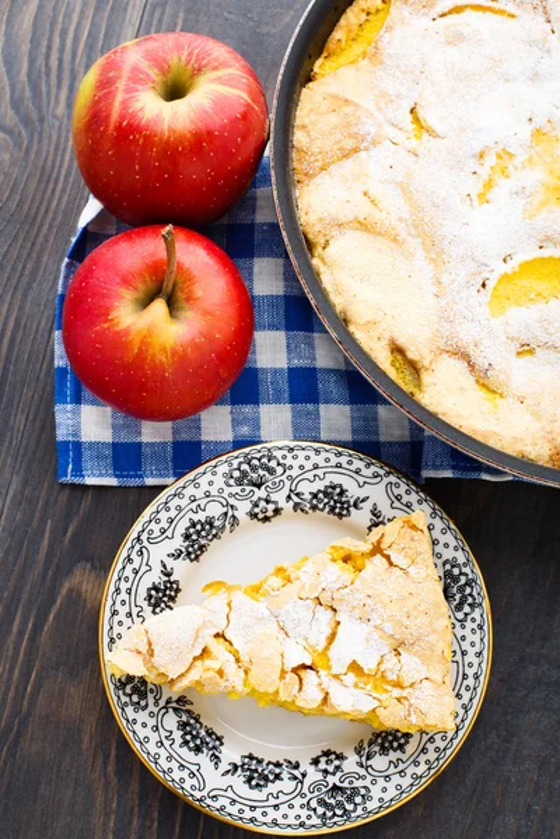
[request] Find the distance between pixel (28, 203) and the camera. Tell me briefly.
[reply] The scene depth at pixel (28, 203) is 54.0 centimetres.
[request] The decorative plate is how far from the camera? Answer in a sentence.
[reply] The image puts the decorative plate at a depth of 51.9 centimetres.
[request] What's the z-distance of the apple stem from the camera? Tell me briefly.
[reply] The scene depth at the apple stem is 46.3 centimetres.
